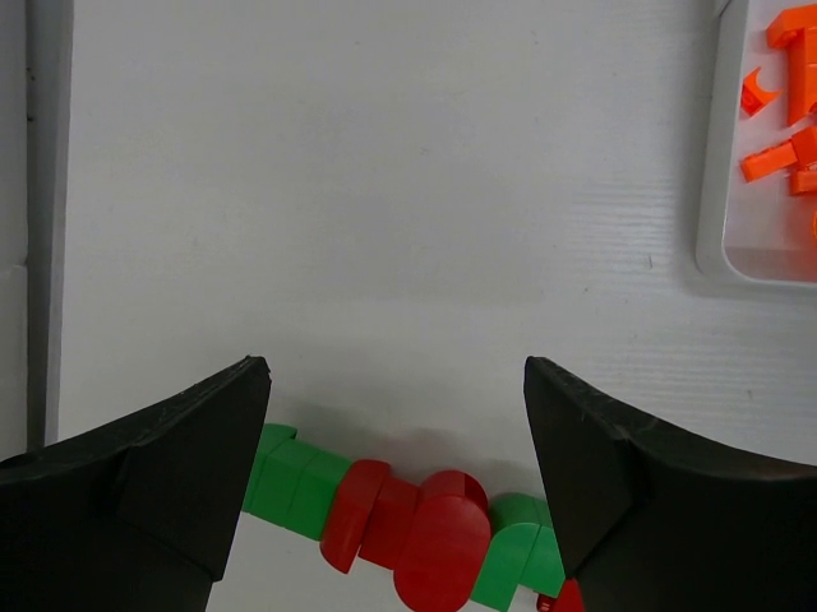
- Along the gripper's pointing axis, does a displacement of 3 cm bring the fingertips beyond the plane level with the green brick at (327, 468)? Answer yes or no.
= Yes
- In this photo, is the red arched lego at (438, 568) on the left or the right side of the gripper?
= right
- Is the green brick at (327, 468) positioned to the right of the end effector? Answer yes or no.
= No
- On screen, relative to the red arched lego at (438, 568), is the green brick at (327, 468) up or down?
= up
